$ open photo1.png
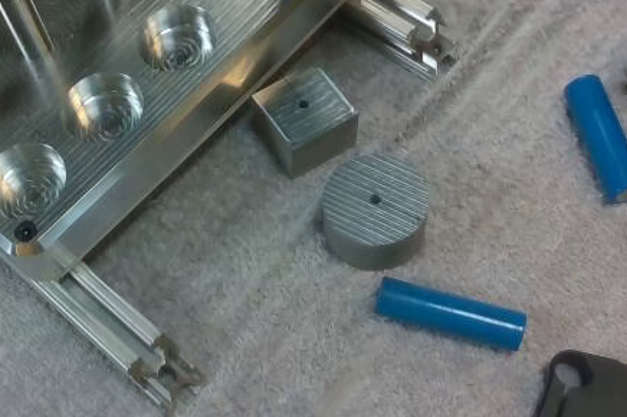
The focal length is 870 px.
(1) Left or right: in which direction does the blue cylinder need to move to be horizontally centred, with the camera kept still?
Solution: Left.
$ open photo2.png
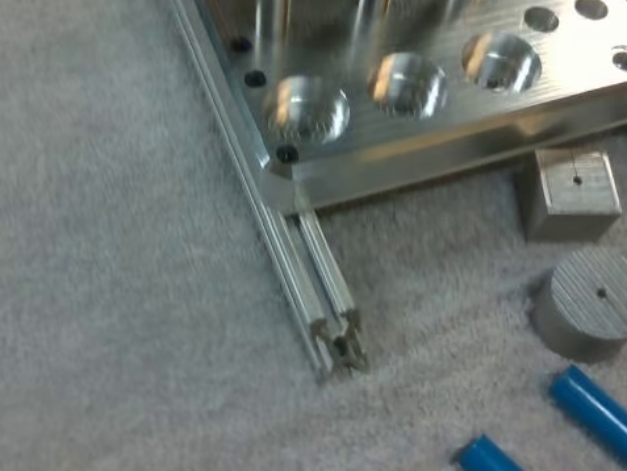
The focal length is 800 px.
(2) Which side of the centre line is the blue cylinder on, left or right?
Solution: Right.
